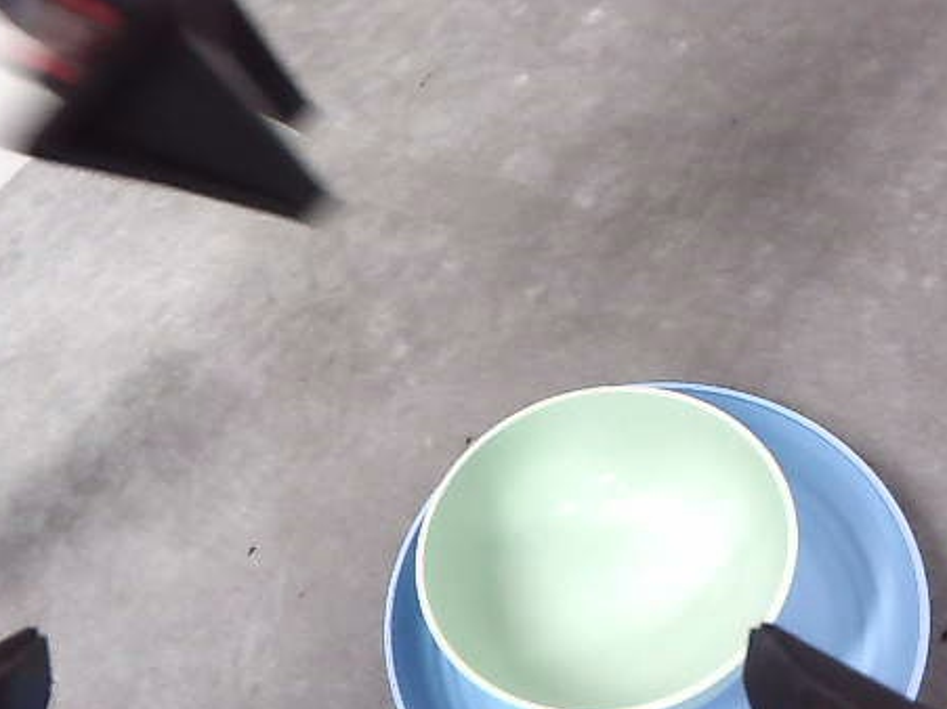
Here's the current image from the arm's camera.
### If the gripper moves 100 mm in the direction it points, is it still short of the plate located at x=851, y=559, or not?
Yes.

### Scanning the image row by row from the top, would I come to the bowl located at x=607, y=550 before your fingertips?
Yes.

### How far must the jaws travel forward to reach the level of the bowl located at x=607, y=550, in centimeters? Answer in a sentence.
Along the tool axis, the bowl located at x=607, y=550 sits beyond the tool tip by 24.3 cm.

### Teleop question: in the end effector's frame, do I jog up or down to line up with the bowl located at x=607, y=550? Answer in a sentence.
In the end effector's frame, the vertical direction toward the bowl located at x=607, y=550 is down.

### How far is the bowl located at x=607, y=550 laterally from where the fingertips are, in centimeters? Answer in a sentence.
For the fingers to line up with the bowl located at x=607, y=550, the hand should shift 8.7 cm to the right.

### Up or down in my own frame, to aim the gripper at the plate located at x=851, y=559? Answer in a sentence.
In the gripper's frame, pointing straight at the plate located at x=851, y=559 requires the gripper to move down.

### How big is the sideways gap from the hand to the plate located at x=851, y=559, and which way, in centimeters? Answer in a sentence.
Centering the tool tip on the plate located at x=851, y=559 calls for a sideways translation of 16.8 cm to the right.

